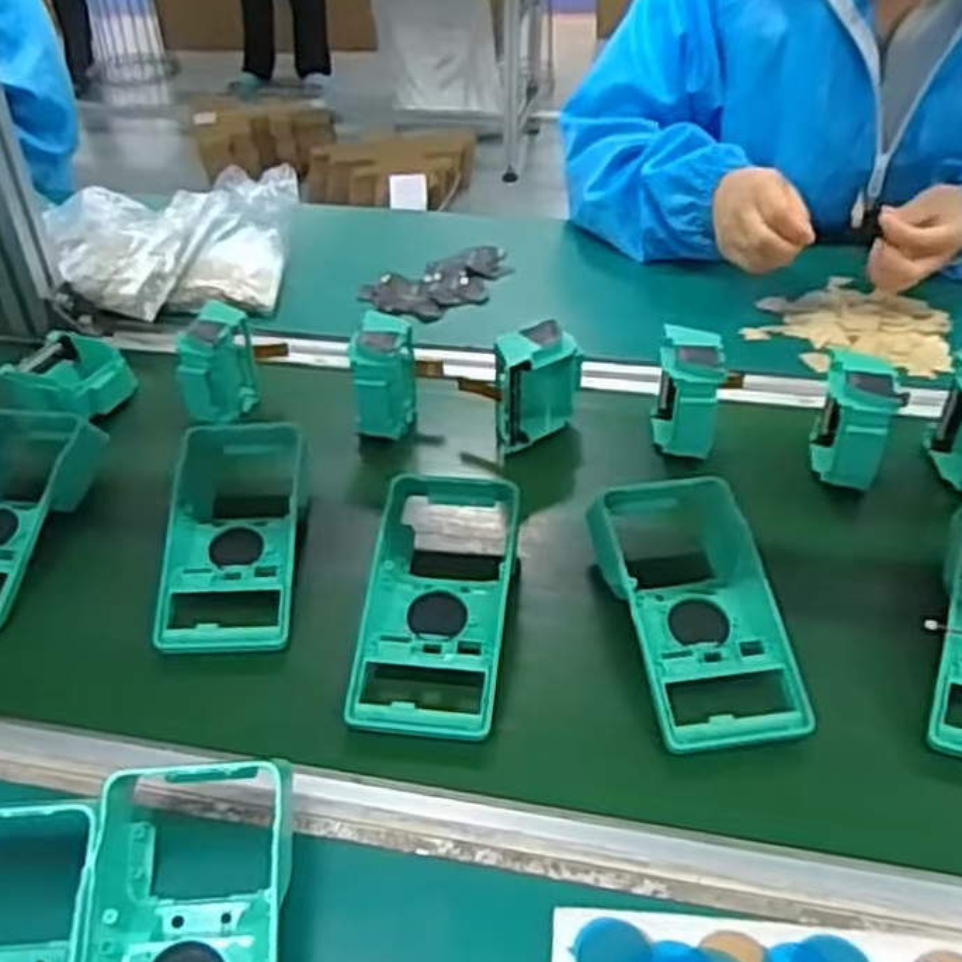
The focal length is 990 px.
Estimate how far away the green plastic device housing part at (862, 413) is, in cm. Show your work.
Edge pixels: (871, 355), (842, 490)
True span ≈ 9.3 cm
Apparent span = √((871 - 842)² + (490 - 355)²) = 138 px
Depth = focal length × true span / apparent span = 990 × 9.3 / 138 = 66.7 cm
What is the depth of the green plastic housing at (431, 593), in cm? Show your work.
Edge pixels: (455, 475), (414, 737)
True span ≈ 15.7 cm
Apparent span = √((455 - 414)² + (737 - 475)²) = 265 px
Depth = focal length × true span / apparent span = 990 × 15.7 / 265 = 58.7 cm
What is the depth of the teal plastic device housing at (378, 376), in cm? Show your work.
Edge pixels: (377, 311), (384, 444)
True span ≈ 9.9 cm
Apparent span = √((384 - 377)² + (444 - 311)²) = 133 px
Depth = focal length × true span / apparent span = 990 × 9.9 / 133 = 73.7 cm
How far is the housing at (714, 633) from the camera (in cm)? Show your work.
Edge pixels: (648, 483), (748, 749)
True span ≈ 16.4 cm
Apparent span = √((748 - 648)² + (749 - 483)²) = 284 px
Depth = focal length × true span / apparent span = 990 × 16.4 / 284 = 57.2 cm
